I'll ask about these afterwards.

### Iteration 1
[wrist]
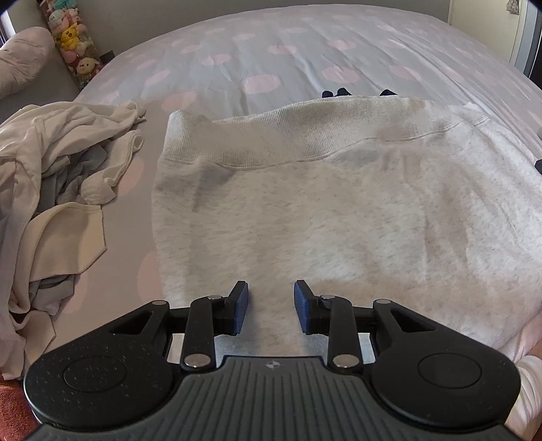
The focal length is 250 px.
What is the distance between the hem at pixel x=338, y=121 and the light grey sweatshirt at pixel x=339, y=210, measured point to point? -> roughly 103mm
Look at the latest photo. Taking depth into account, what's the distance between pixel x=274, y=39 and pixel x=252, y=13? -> roughly 499mm

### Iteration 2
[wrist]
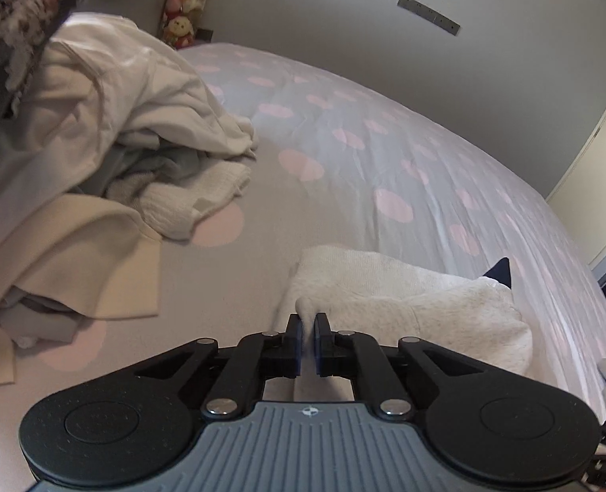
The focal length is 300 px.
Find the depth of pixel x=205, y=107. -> roughly 291mm
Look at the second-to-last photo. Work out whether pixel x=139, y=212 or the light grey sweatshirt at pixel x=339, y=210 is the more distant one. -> pixel x=139, y=212
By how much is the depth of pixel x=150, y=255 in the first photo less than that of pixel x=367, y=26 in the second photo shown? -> 1182mm
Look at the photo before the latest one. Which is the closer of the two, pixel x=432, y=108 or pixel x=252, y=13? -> pixel x=432, y=108
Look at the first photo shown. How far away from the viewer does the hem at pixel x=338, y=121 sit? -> roughly 244mm
